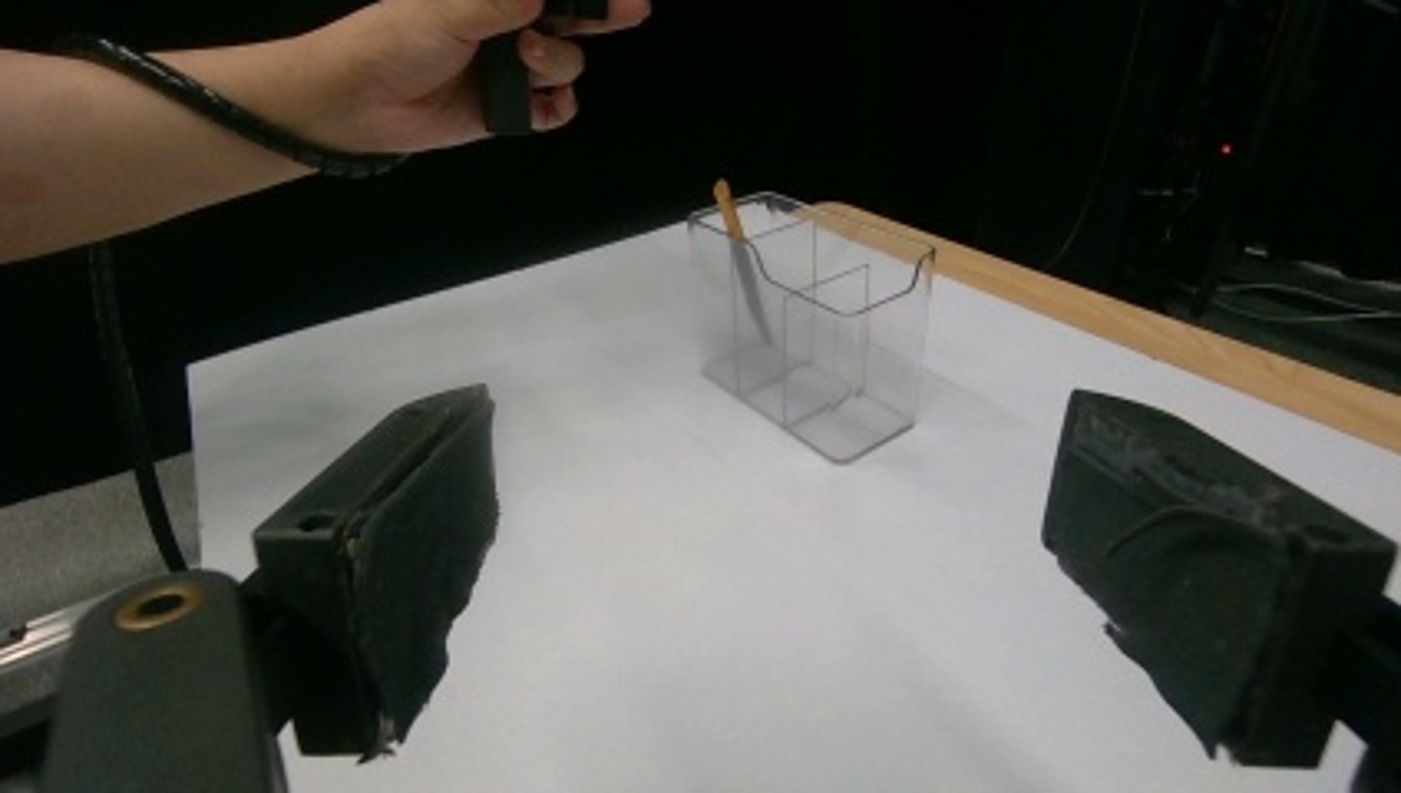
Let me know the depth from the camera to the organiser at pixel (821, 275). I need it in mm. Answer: About 399 mm
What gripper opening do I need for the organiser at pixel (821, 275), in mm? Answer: About 116 mm
